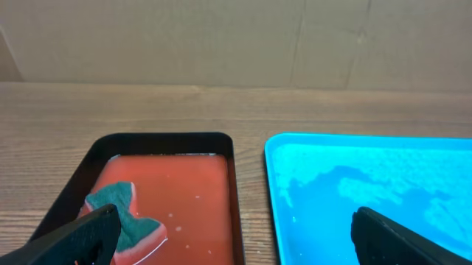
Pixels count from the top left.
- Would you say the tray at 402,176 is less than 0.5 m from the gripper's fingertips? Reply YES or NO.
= YES
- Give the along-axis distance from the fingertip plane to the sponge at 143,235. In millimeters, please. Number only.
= 87
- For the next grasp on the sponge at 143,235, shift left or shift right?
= left
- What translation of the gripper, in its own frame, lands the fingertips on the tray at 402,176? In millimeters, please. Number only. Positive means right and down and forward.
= 240, 136, 212
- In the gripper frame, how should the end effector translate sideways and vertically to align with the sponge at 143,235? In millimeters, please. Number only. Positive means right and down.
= -87, 112
